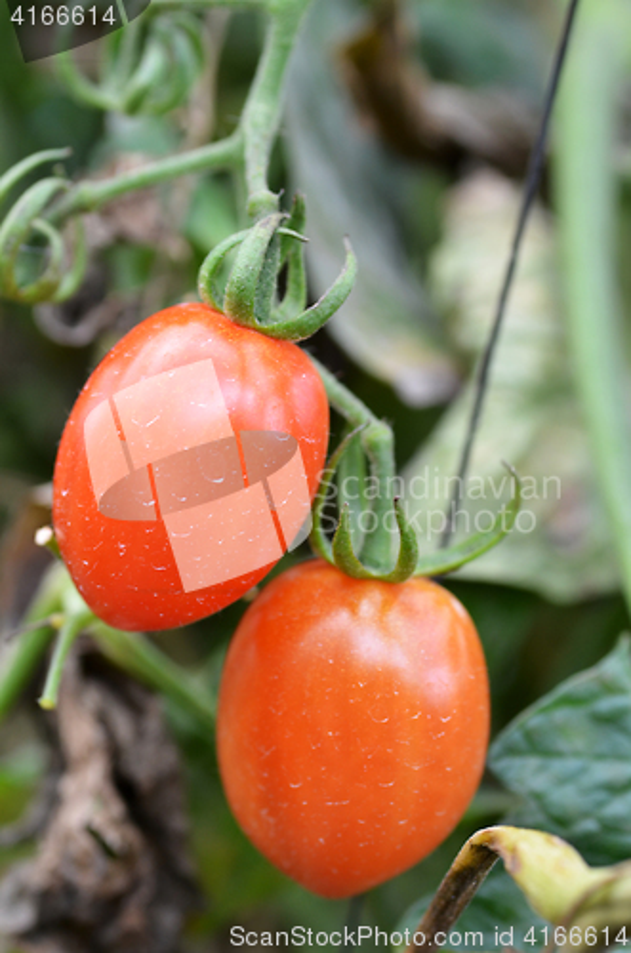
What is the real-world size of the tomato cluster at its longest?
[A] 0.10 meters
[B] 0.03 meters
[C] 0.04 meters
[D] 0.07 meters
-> A
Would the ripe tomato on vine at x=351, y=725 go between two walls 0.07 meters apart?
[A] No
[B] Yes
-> B
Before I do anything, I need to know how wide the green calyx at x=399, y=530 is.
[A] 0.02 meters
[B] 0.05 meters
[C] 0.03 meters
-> C
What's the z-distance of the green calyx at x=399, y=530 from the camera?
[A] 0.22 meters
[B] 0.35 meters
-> A
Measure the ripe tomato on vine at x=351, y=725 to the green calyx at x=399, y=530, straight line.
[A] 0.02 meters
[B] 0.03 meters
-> B
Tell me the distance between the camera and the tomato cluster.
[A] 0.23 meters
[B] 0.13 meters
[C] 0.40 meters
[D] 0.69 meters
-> A
